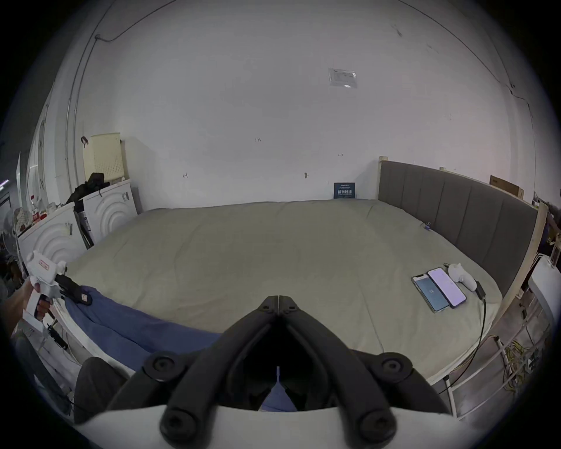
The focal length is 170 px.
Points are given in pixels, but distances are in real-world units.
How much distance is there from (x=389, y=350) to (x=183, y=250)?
28.90 inches

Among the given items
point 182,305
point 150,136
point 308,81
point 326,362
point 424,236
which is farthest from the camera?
point 150,136

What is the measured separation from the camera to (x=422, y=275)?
15.03 inches

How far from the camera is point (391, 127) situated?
1005 mm

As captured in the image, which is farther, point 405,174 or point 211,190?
point 211,190

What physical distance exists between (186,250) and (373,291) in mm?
677

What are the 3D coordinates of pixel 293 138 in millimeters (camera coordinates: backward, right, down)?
(-1089, 91, -623)

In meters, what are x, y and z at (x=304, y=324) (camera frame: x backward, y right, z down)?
(-0.074, 0.012, 0.050)

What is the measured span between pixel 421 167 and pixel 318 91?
87.2 centimetres

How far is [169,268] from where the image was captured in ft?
1.61

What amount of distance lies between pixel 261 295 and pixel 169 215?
1025mm

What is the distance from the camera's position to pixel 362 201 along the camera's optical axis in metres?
1.07

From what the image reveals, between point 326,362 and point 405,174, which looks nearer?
point 326,362

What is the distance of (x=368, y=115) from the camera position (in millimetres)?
989

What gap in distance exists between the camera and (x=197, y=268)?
498 millimetres

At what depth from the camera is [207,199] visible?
1.27 m

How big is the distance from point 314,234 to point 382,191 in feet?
2.54

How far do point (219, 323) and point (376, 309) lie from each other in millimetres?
370

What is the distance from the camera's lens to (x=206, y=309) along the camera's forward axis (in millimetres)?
351

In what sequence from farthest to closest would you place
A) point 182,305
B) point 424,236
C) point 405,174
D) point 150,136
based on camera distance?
point 150,136 > point 405,174 > point 424,236 > point 182,305

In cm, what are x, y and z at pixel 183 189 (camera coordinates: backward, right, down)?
(-123.2, -81.8, -29.6)

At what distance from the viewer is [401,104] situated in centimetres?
90.9

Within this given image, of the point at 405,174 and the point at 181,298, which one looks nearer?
the point at 181,298
